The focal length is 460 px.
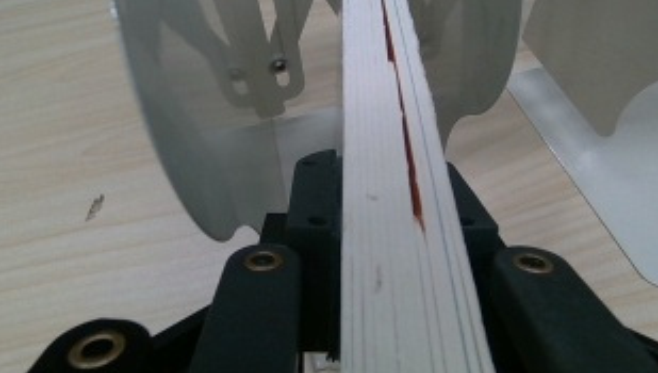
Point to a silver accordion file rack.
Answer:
(188,73)

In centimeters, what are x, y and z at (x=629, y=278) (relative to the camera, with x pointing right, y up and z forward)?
(13.0, -4.0, 20.0)

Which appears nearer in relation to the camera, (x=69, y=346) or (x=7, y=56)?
(x=69, y=346)

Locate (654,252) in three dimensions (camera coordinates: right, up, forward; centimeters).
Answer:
(14.5, -2.9, 20.4)

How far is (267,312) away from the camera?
64 mm

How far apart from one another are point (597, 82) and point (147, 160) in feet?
0.76

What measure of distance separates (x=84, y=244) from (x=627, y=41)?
0.26m

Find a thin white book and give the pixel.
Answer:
(390,114)

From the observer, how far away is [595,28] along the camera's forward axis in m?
0.20

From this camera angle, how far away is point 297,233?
8.4 cm

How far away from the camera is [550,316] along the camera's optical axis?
2.48 inches

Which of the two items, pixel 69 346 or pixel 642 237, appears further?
pixel 642 237

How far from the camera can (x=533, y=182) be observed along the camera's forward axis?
0.23 m

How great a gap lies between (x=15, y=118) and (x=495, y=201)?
0.929ft

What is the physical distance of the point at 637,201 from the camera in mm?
217

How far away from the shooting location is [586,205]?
219 mm

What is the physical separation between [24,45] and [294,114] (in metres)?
0.21

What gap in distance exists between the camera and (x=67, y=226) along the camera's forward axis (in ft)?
0.78

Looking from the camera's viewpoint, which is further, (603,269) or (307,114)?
(307,114)
